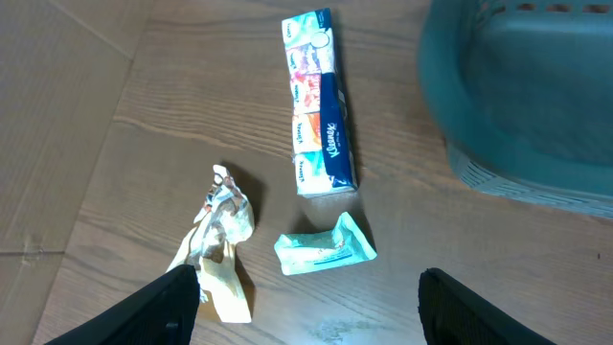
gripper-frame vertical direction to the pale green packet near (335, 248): down
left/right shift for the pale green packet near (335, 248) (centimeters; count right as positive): 3.3
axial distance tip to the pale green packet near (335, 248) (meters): 0.226
